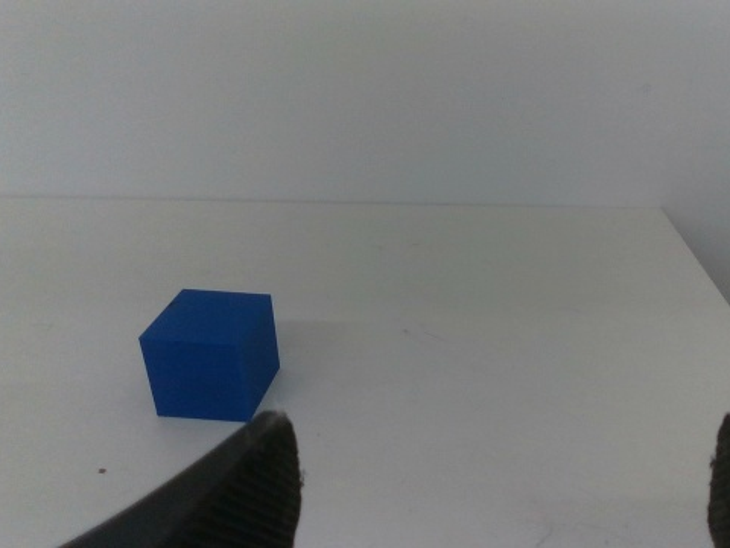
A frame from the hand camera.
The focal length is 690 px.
What's the approach distance from the fingertips to the blue cube? Roughly 8.4 inches
The blue cube, left or right of the fingertips, and how much? Left: 5.5 inches
